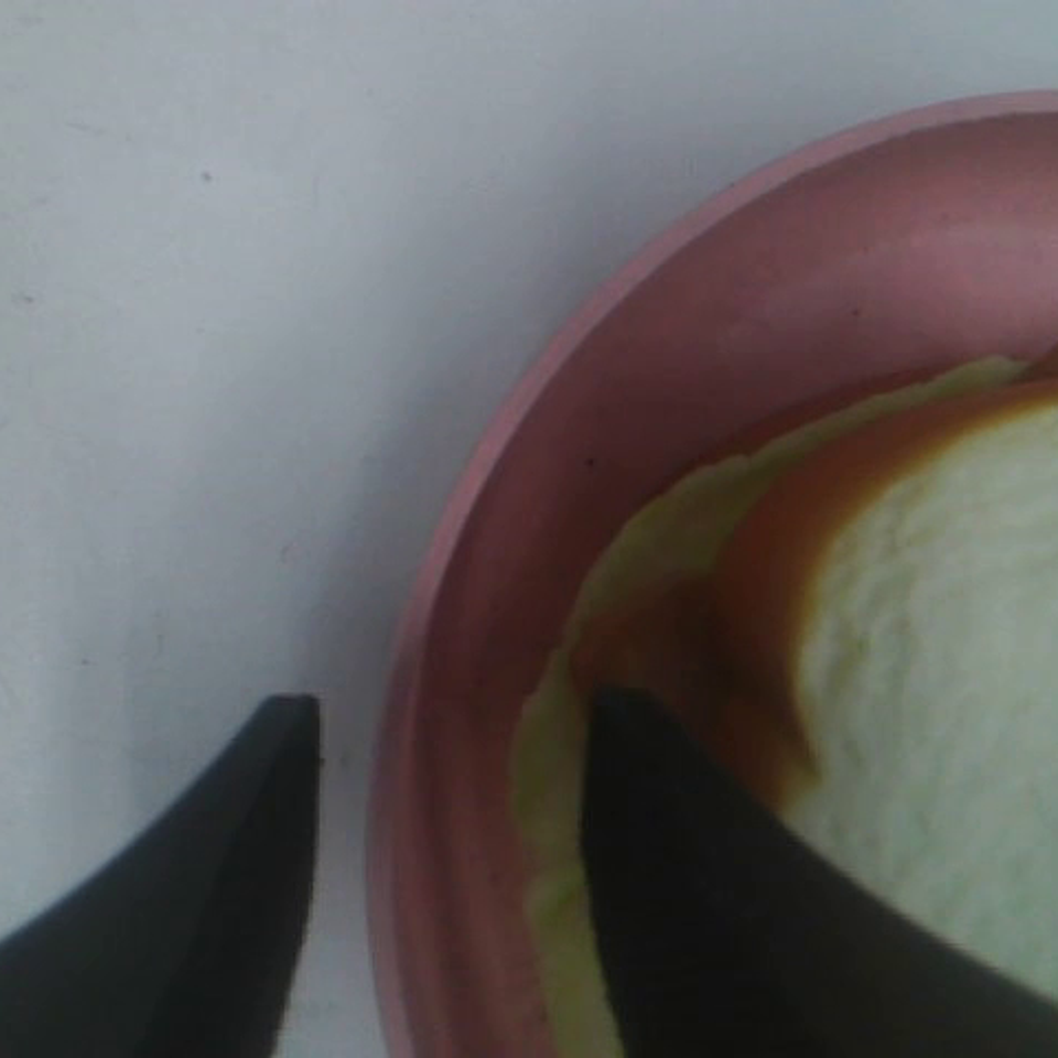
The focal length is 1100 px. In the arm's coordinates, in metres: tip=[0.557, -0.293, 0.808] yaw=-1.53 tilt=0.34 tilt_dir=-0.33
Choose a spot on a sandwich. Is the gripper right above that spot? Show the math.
Sandwich: at (981, 660)
Where the gripper would land: (420, 706)
Error right in the image ≈ 0.065 m
Error up in the image ≈ 0.010 m
Image right, in the arm's axes = (cos(yaw), sin(yaw)) = (cos(-1.53), sin(-1.53)) = (0.041, -0.999)
Image up, in the arm's axes = (-sin(yaw), cos(yaw)) = (0.999, 0.041)
Move = error right × image right + error up × image up = 0.065 × (0.041, -0.999) + 0.010 × (0.999, 0.041) = (0.013, -0.065) m
New position = tip + move = (0.557, -0.293) + (0.013, -0.065) = (0.570, -0.358) m
Distance to move = √(0.013² + (-0.065)²) = 0.066 m
Lined up (within 0.02 m)? 0.066 ≥ 0.02, so no
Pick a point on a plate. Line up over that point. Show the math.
Plate: at (472, 552)
Where the gripper would land: (420, 706)
Error right in the image ≈ 0.008 m
Error up in the image ≈ 0.021 m
Image right, in the arm's axes = (cos(yaw), sin(yaw)) = (cos(-1.53), sin(-1.53)) = (0.041, -0.999)
Image up, in the arm's axes = (-sin(yaw), cos(yaw)) = (0.999, 0.041)
Move = error right × image right + error up × image up = 0.008 × (0.041, -0.999) + 0.021 × (0.999, 0.041) = (0.021, -0.007) m
New position = tip + move = (0.557, -0.293) + (0.021, -0.007) = (0.578, -0.300) m
Distance to move = √(0.021² + (-0.007)²) = 0.022 m
Lined up already (within 0.02 m)? 0.022 ≥ 0.02, so no
